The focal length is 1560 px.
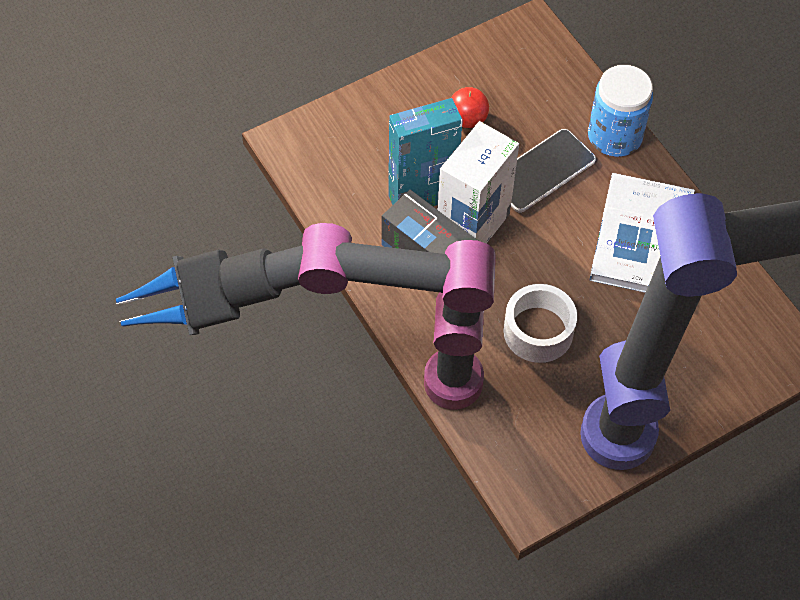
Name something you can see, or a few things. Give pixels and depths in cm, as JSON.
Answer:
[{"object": "box", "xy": [422, 148], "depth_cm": 209.3}]

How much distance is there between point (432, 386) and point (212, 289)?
327 millimetres

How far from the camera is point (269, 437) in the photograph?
9.036ft

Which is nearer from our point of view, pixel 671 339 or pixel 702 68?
pixel 671 339

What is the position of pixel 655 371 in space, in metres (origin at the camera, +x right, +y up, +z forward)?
(0.300, -0.084, 1.829)

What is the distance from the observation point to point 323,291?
190.0 centimetres

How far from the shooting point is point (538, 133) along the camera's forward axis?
7.529ft

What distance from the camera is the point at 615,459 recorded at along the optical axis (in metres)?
1.999

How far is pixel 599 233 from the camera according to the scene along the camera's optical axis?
2.187 meters

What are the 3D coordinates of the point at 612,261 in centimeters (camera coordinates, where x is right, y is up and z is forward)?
(29.5, 5.3, 216.3)

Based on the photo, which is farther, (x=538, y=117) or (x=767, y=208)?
(x=538, y=117)

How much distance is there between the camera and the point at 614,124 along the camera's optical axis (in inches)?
86.82

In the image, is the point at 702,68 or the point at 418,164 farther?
the point at 702,68

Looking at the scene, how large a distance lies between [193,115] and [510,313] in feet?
4.016

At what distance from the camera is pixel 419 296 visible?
7.064 ft

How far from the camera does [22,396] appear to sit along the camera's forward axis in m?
2.788

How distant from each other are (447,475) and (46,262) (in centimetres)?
86.3

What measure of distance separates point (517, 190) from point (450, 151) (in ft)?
0.512
